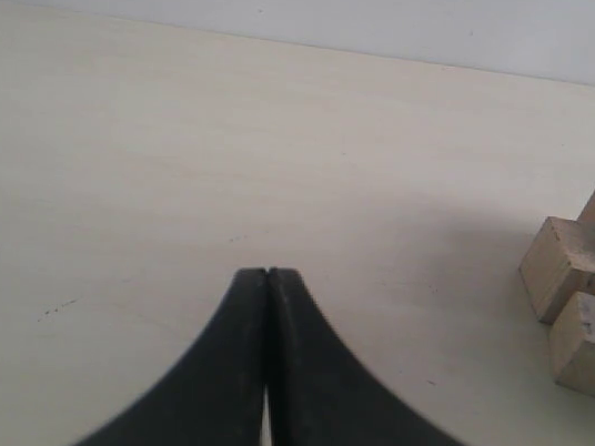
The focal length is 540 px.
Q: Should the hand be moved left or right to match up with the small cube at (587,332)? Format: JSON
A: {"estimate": "right"}
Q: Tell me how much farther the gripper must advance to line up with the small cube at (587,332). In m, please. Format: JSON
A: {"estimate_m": 0.147}
